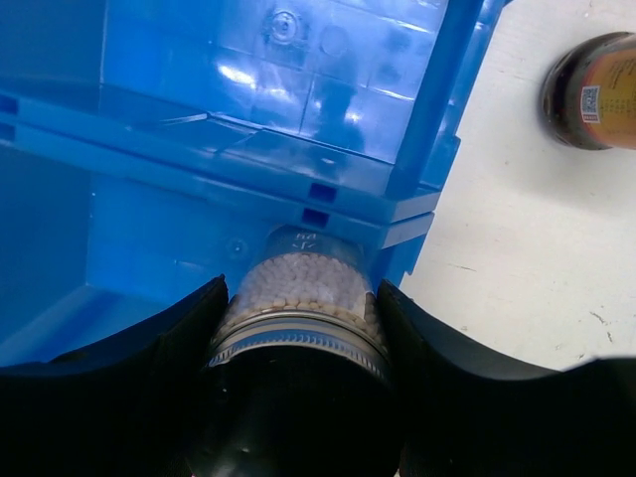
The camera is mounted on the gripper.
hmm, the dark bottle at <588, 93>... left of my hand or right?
right

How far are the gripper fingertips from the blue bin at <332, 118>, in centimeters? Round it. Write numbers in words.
fifteen centimetres

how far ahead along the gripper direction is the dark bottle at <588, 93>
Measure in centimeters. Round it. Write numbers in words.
eleven centimetres

